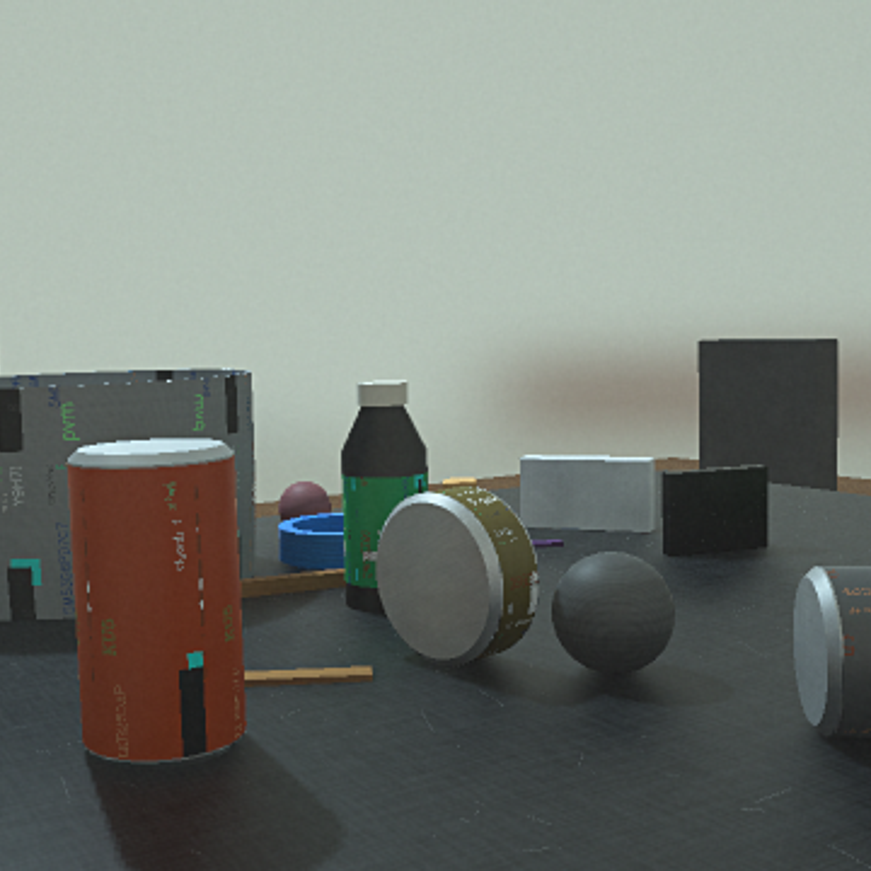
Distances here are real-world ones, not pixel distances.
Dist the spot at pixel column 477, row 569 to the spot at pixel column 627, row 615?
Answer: approximately 3 inches
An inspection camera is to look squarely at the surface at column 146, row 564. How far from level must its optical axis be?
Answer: approximately 0 deg
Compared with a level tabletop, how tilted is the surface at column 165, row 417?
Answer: approximately 90 deg
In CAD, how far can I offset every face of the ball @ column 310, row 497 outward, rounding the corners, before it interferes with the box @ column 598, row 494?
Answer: approximately 6 inches
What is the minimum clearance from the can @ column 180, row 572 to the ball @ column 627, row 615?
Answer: approximately 6 inches
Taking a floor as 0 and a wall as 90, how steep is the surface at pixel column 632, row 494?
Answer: approximately 90 deg
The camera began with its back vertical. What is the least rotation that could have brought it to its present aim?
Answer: approximately 5 deg
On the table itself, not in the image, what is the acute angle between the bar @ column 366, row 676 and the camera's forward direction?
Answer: approximately 83 deg
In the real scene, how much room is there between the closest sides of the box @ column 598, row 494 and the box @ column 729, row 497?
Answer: approximately 3 inches
